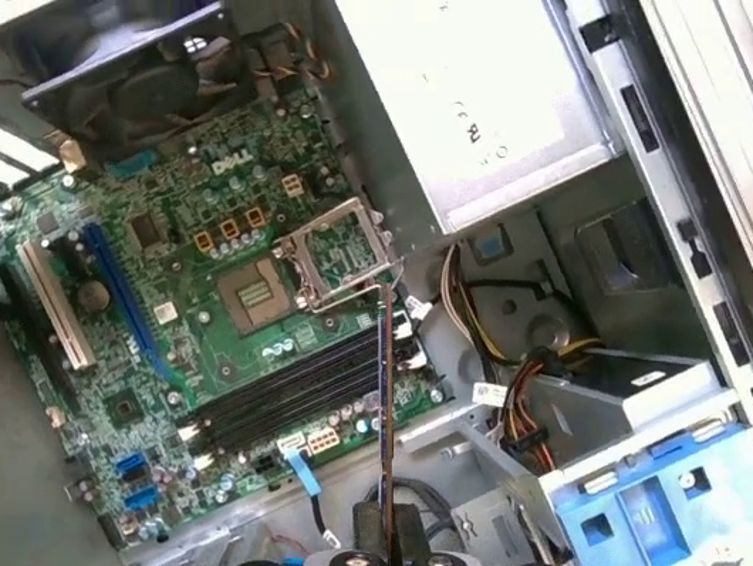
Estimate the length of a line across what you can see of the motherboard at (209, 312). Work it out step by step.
Actual size ≈ 24.9 cm
Edges: (36, 389), (386, 236)
Size in the image = √((386 - 36)² + (389 - 236)²) = 382 px
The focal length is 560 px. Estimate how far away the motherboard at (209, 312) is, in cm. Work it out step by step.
Distance = focal length · actual size / size in the image = 560 · 24.9 / 382 = 36.5 cm
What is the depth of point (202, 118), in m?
0.311
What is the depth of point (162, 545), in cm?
38.0
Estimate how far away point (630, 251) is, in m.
0.229
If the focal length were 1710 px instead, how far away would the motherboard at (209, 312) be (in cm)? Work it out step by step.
Distance = focal length · actual size / size in the image = 1710 · 24.9 / 382 = 111.5 cm
